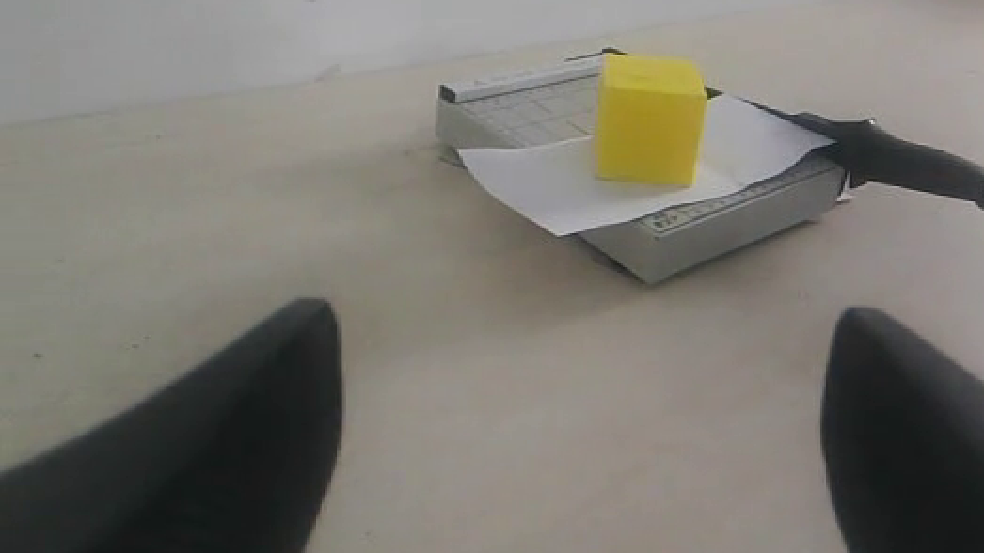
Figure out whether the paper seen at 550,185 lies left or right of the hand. left
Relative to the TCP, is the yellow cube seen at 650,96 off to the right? yes
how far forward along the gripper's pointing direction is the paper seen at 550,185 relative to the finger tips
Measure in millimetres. 395
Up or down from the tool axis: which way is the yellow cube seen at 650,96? down
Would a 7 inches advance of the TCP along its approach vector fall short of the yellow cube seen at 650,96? yes
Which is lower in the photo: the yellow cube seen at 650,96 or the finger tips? the finger tips
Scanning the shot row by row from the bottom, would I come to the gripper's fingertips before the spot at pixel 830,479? no
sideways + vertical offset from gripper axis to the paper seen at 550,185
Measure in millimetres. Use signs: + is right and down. (-17, 133)
